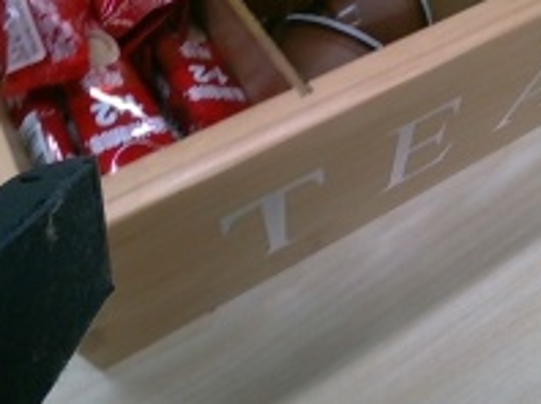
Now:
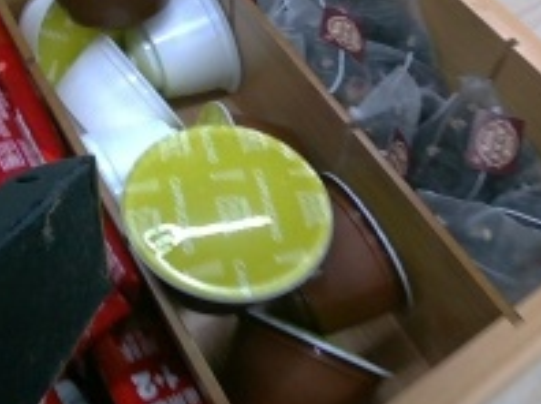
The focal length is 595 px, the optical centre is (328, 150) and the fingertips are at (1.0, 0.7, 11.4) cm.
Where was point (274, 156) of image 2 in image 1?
out of view
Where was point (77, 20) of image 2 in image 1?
out of view
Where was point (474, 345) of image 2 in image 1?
[477, 6]
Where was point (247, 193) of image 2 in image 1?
out of view
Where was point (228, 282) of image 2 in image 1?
out of view
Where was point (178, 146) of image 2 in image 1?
out of view
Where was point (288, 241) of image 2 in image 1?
out of view
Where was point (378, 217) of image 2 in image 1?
out of view
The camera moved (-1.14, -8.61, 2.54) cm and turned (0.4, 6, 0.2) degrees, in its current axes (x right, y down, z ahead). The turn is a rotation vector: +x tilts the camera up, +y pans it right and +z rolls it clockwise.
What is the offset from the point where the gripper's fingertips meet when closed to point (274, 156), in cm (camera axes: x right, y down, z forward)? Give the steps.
Same point in image 1: out of view, so can't triangulate
Estimated depth ≈ 16.6 cm
Right of the camera = (x - centre x) · depth / focal length = (274 - 328) · 16.6 / 595 = -1.5 cm
Down from the camera = (y - centre y) · depth / focal length = (156 - 150) · 16.6 / 595 = 0.2 cm
From the fingertips = (right, down, depth) - fingertips = (-1.5, 0.2, 16.6) - (1.0, 0.7, 11.4) = (-2.5, -0.5, 5.2) cm
Between the fingers? no
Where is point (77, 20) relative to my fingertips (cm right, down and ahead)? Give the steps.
Same point in image 1: out of view, so can't triangulate
Estimated depth ≈ 20.7 cm
Right of the camera = (x - centre x) · depth / focal length = (77 - 328) · 20.7 / 595 = -8.7 cm
Down from the camera = (y - centre y) · depth / focal length = (20 - 150) · 20.7 / 595 = -4.5 cm
From the fingertips = (right, down, depth) - fingertips = (-8.7, -4.5, 20.7) - (1.0, 0.7, 11.4) = (-9.7, -5.2, 9.3) cm
Between the fingers? no
